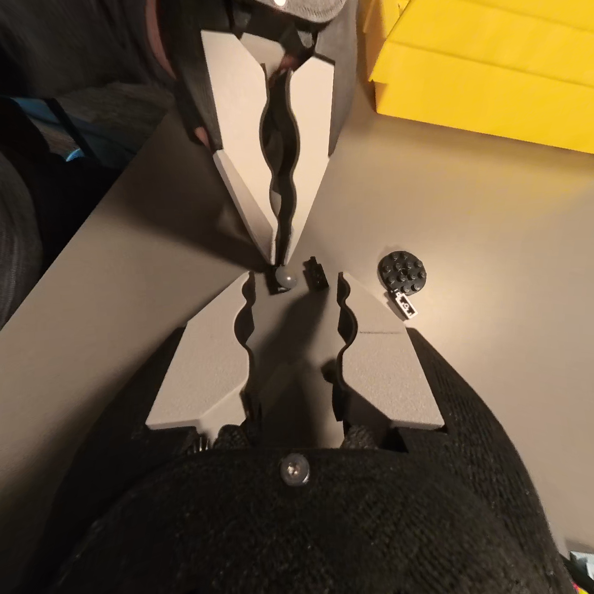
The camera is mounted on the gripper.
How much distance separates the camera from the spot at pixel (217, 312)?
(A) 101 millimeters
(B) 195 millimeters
(A) 101 millimeters
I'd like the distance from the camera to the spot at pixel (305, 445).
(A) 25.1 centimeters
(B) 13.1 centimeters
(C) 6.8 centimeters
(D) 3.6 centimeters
(B) 13.1 centimeters
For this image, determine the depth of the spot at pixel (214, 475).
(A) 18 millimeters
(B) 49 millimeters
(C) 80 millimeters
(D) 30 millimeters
(B) 49 millimeters
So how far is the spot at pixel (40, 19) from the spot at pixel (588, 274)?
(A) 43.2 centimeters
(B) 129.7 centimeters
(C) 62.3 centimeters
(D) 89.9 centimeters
(A) 43.2 centimeters
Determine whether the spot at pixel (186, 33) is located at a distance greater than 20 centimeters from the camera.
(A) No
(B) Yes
(A) No
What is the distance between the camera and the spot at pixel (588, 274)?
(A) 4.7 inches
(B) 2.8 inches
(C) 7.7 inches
(C) 7.7 inches
